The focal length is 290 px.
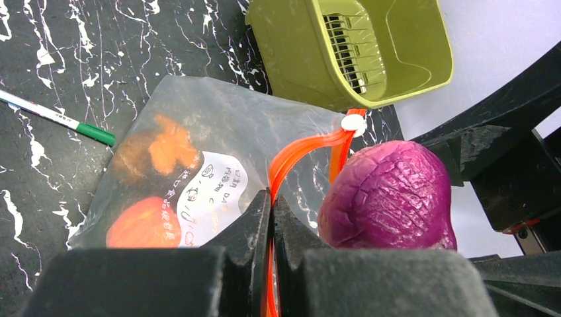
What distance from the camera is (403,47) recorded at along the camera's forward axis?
64.3 centimetres

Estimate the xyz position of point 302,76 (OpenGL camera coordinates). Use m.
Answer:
(0.039, 0.123, -0.414)

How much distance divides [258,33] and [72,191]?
34.6 cm

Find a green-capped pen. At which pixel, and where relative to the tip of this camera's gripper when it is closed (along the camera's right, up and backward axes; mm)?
(56, 119), offset (-239, 65, -162)

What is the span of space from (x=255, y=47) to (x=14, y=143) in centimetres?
36.0

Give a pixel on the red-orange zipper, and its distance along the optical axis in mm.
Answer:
[298,150], 146 mm

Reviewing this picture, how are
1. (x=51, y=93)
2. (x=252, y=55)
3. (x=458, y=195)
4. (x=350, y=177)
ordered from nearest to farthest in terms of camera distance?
(x=350, y=177) < (x=51, y=93) < (x=252, y=55) < (x=458, y=195)

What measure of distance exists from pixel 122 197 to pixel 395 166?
1.024ft

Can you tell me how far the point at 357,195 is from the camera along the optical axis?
0.392ft

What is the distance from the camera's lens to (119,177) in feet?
1.112

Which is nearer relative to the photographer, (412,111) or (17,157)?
(17,157)

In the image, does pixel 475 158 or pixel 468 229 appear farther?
pixel 468 229

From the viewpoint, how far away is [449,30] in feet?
2.057

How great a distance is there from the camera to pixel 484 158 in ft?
0.546

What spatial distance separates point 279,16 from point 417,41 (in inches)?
14.75

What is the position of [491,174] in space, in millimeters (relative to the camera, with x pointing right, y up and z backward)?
(135, -8, -177)

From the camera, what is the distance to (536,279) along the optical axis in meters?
0.108

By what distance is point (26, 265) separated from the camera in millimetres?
287

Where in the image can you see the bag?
[219,119]

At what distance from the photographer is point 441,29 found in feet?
1.890
